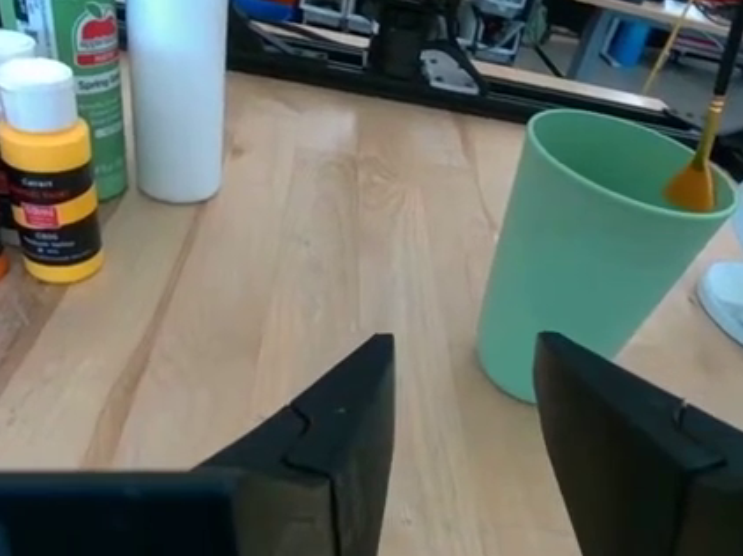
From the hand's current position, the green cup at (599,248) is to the right.
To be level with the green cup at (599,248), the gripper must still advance 10.4 centimetres.
